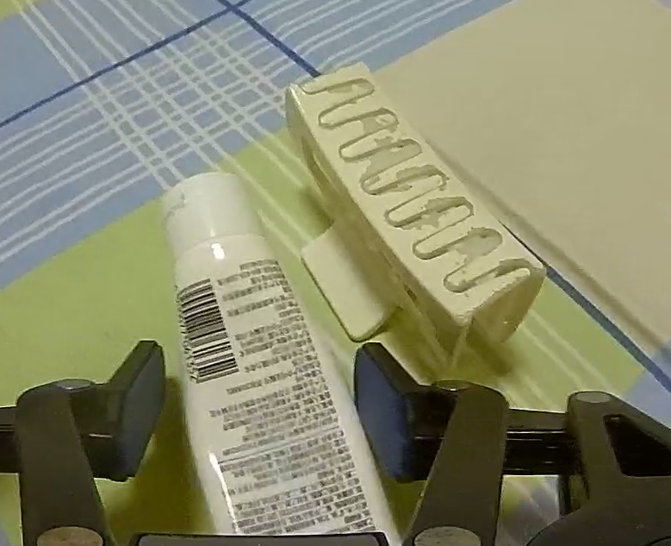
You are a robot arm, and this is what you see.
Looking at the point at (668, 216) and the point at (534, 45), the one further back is the point at (534, 45).
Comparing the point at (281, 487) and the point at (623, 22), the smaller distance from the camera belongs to the point at (281, 487).
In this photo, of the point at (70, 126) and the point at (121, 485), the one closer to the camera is the point at (121, 485).
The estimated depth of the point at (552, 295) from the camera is 18.3 cm.
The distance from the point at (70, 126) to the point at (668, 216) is 21.3 cm.
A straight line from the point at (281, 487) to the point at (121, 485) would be 4.6 cm long.
